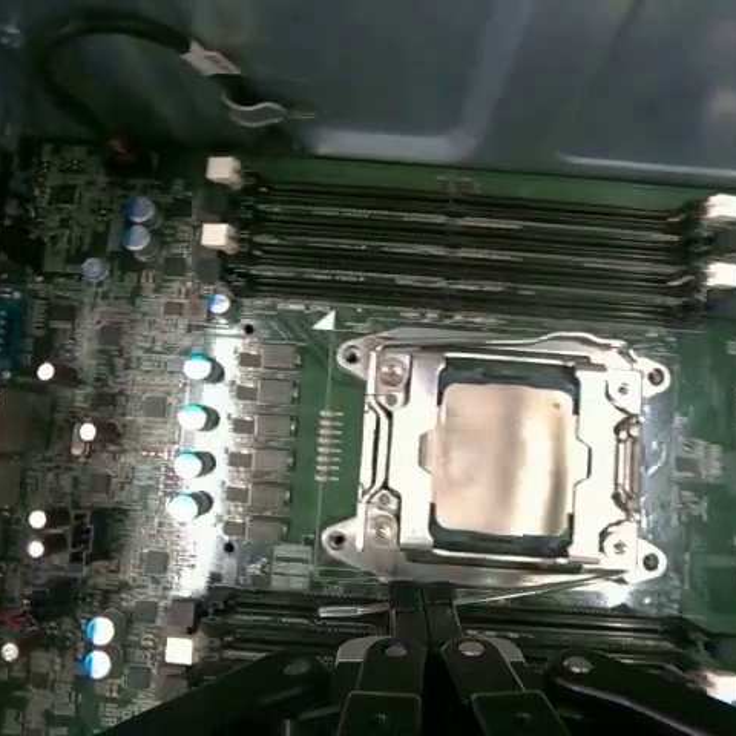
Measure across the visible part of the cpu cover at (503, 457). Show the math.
Real size ≈ 8.3 cm
Edge pixels: (362, 451), (640, 464)
Size in the image = √((640 - 362)² + (464 - 451)²) = 278 px
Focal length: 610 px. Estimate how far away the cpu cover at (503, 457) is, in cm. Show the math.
Distance = focal length × real size / size in the image = 610 × 8.3 / 278 = 18.2 cm
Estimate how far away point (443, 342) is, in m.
0.185
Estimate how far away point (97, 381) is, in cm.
18.4
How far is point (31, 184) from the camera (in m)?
0.190
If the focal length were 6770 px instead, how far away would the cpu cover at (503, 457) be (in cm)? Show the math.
Distance = focal length × real size / size in the image = 6770 × 8.3 / 278 = 202.1 cm
